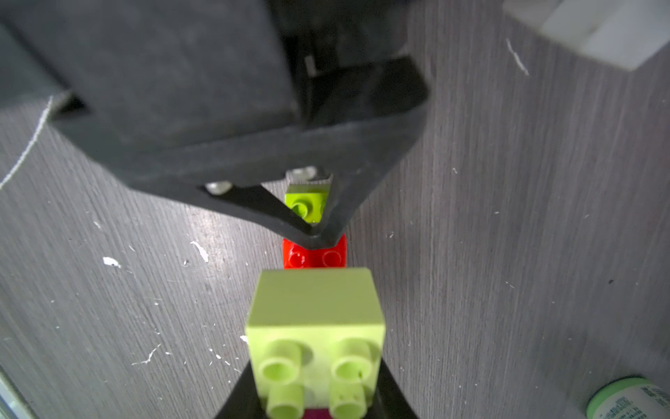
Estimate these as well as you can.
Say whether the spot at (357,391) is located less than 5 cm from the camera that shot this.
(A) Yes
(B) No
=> B
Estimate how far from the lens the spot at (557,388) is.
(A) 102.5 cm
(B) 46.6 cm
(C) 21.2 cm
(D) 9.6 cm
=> C
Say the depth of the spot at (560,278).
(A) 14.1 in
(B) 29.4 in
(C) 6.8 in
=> C
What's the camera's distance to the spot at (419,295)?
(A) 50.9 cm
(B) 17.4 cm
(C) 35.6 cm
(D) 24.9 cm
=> B
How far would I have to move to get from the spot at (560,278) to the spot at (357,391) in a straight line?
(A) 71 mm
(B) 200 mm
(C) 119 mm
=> B
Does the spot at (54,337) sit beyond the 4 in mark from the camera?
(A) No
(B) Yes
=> B
